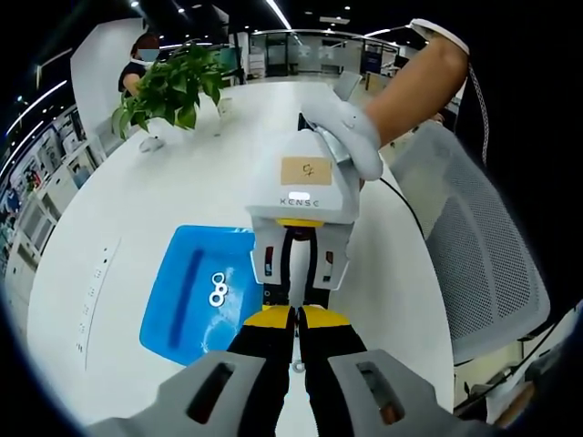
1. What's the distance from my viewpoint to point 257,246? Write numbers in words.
seventeen centimetres
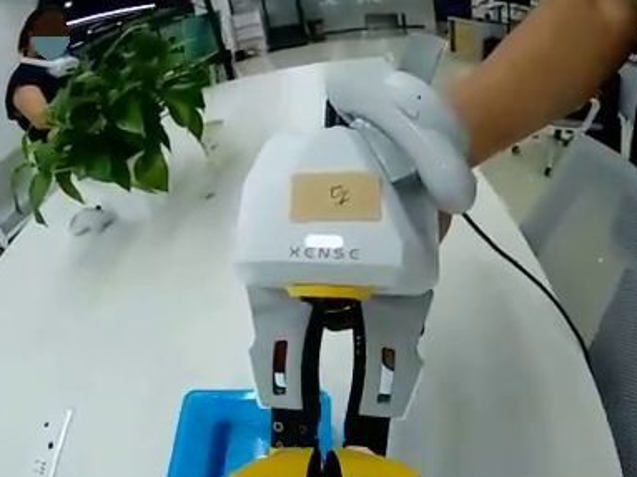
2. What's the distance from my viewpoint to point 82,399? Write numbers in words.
thirty-two centimetres
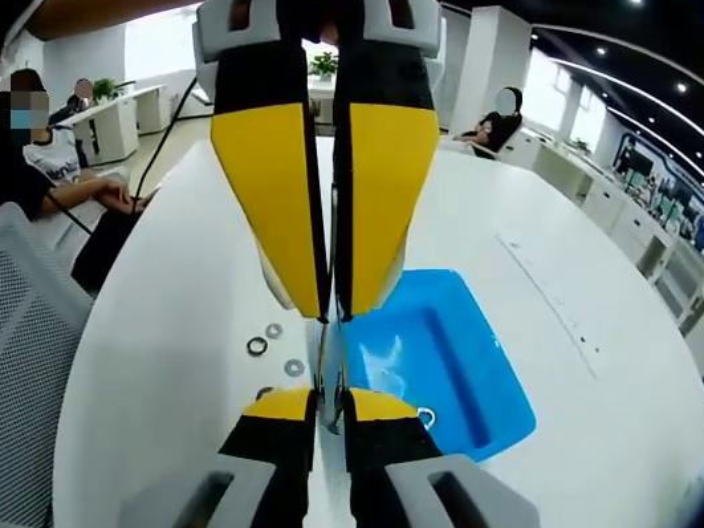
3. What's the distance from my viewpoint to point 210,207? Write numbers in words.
thirty-seven centimetres
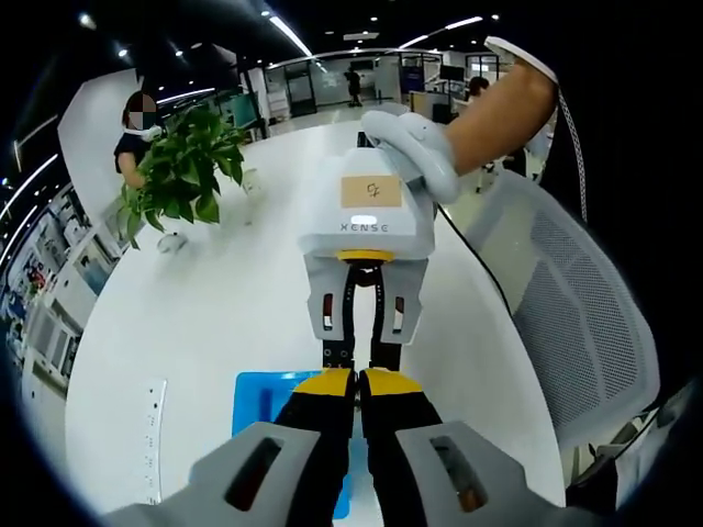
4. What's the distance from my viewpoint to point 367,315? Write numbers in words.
thirty-three centimetres
